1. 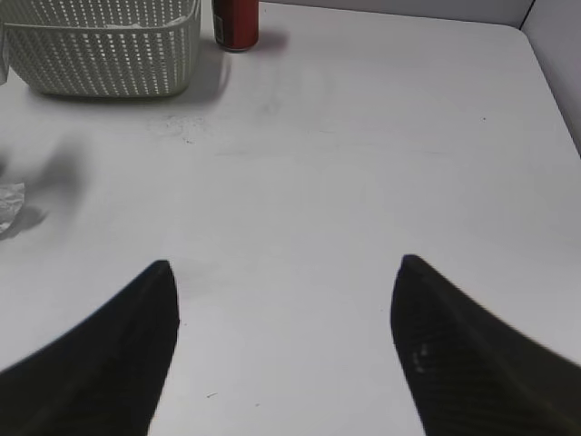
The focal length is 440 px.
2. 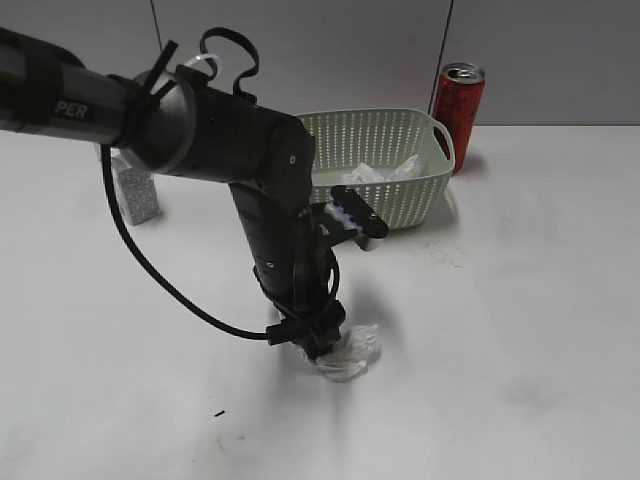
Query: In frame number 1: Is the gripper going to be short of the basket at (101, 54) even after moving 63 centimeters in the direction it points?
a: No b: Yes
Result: a
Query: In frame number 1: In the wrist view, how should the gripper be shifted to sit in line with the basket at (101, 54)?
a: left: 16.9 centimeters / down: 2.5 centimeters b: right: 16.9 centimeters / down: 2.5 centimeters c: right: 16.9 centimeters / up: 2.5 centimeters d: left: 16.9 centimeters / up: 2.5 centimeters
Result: d
